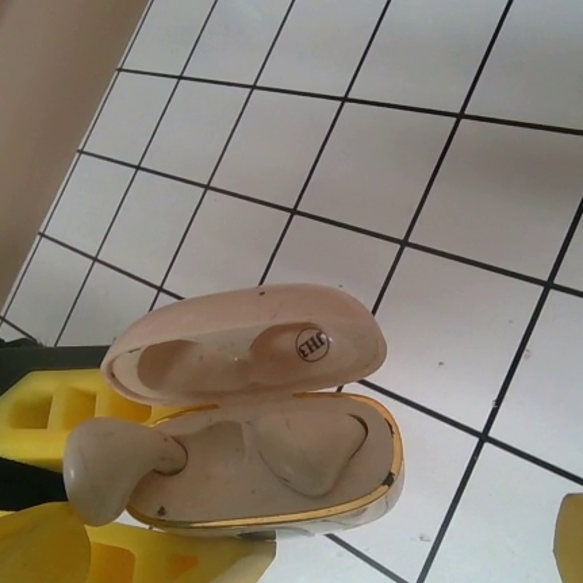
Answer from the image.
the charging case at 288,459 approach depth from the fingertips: 0.4 in.
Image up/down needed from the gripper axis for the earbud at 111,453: Up.
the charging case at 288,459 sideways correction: Left: 0.2 in.
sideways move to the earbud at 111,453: Left: 1.4 in.
